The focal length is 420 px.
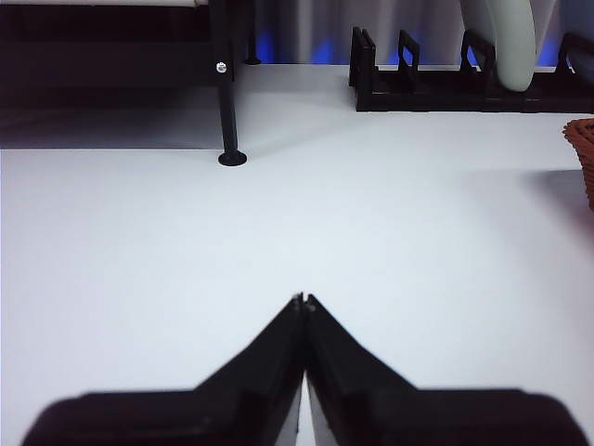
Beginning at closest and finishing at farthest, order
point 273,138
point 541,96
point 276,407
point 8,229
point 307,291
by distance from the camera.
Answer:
point 276,407, point 307,291, point 8,229, point 273,138, point 541,96

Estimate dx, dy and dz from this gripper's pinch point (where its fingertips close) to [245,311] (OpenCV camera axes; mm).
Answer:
(-37, 29, 135)

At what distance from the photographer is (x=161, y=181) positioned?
399mm

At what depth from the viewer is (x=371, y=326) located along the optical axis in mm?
258

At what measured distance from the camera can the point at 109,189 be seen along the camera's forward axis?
1.270 ft

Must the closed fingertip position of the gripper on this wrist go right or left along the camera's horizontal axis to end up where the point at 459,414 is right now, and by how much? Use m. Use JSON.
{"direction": "right", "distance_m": 0.020}

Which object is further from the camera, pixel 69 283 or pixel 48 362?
pixel 69 283

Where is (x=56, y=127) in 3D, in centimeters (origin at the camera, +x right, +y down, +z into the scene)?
(-29.2, -11.3, 49.9)

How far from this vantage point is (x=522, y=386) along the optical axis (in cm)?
22.6

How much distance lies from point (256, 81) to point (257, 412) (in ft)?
2.091

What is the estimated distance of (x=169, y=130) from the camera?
19.47 inches

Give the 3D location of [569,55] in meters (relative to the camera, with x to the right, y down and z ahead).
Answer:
(0.382, -0.243, 0.609)

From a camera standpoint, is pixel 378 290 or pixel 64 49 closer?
pixel 378 290

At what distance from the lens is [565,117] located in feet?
1.764

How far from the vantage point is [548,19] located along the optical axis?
716 millimetres

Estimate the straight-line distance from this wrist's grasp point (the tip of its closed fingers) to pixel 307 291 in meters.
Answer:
0.151

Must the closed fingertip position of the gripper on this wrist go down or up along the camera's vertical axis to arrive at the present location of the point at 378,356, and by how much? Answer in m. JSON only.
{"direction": "down", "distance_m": 0.049}

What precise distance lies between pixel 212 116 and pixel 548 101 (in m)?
0.431

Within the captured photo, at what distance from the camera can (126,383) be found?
227 mm

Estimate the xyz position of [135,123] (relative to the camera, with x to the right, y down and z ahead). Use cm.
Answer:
(-20.3, -12.1, 51.1)

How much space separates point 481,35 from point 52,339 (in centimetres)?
57.3

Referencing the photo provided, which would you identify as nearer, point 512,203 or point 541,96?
point 512,203

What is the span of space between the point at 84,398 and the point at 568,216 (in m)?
0.393

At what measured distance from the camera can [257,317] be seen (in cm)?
26.4

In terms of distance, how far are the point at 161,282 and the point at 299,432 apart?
0.140 meters

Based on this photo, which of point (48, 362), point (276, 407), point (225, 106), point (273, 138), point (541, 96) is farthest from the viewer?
point (541, 96)

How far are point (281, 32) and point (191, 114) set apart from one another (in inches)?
11.55
